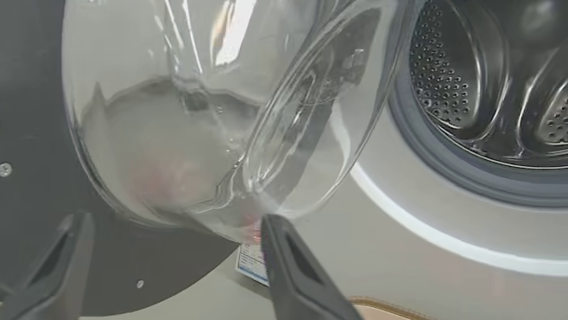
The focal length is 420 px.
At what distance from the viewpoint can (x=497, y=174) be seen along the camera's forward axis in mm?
553

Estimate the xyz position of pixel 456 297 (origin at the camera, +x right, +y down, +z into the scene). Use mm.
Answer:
(213, 174, 580)

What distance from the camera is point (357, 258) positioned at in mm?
628

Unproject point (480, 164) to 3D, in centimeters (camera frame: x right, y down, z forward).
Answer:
(22.7, 0.7, 56.0)

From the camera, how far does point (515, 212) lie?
21.50 inches

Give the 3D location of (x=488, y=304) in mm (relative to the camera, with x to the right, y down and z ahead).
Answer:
(244, 178, 565)

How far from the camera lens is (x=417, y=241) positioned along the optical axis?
0.582 metres

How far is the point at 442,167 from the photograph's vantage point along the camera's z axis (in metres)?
0.570

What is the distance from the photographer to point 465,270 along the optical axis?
567 mm

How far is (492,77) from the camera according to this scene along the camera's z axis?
547 mm

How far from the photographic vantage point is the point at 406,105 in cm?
57.0

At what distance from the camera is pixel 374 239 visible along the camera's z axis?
0.608 metres
